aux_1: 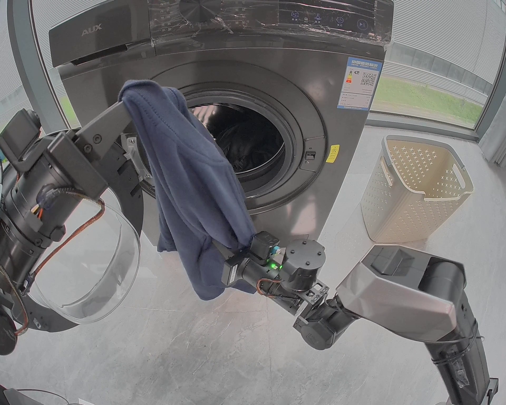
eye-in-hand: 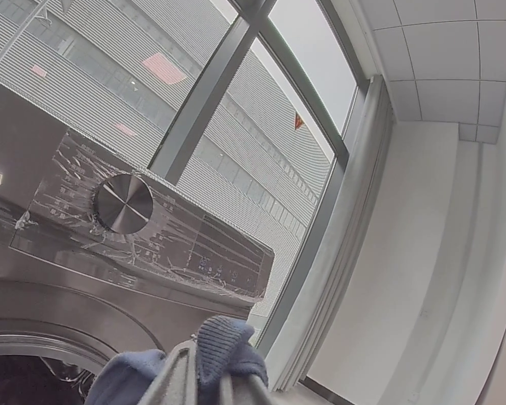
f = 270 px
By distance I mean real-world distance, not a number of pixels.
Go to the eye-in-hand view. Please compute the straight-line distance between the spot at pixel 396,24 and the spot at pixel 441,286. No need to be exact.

Approx. 7 ft

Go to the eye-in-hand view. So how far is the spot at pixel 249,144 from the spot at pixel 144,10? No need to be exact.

Approx. 3 ft

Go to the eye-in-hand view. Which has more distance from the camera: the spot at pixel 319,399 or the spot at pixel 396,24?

The spot at pixel 319,399

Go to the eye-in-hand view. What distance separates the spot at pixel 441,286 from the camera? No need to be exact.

Approx. 7 ft

